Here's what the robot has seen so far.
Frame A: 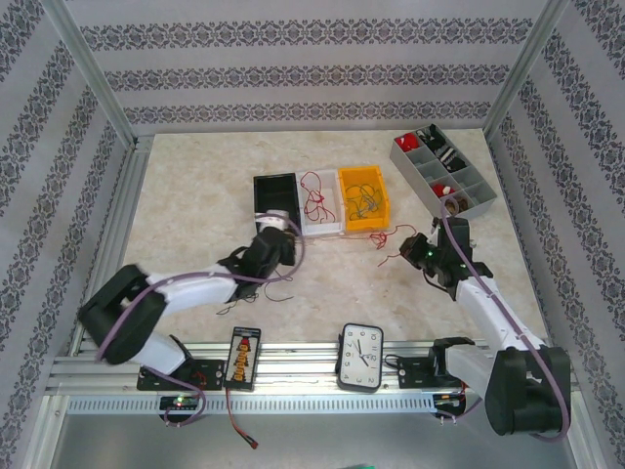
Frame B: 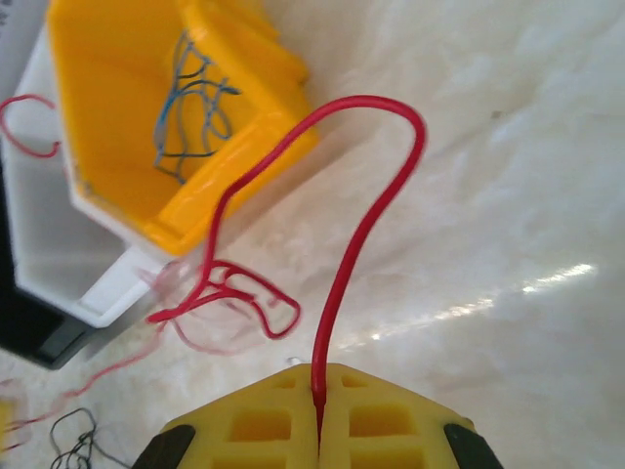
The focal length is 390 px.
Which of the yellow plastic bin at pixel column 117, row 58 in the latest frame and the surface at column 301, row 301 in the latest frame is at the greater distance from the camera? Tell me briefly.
The yellow plastic bin at pixel column 117, row 58 in the latest frame, by depth.
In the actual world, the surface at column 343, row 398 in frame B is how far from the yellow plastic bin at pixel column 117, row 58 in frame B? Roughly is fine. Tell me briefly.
approx 0.29 m
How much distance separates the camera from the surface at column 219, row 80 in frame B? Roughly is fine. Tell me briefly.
Looks like 0.25 m.
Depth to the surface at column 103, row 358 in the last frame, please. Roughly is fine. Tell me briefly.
Approximately 0.36 m.
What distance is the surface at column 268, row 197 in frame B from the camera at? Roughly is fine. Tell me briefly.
Looks like 0.23 m.
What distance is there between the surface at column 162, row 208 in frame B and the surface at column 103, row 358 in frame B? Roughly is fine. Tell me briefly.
Best guess: 0.22 m.
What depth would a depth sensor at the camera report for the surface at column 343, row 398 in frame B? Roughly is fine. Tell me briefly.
Somewhere near 0.07 m.
